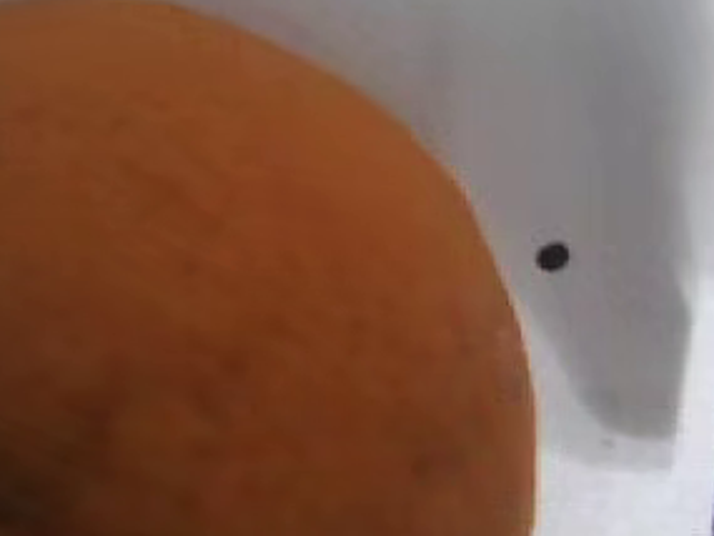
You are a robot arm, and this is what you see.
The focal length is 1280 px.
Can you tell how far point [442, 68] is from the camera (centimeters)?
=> Looks like 13.0 cm.
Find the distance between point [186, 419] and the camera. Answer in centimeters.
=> Roughly 9.5 cm from the viewpoint.
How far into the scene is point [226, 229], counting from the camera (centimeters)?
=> Estimated at 10.1 cm.
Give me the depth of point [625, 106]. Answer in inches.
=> Close to 5.2 in.
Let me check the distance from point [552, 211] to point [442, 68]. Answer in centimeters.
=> roughly 2.0 cm
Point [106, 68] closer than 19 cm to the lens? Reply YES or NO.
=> YES
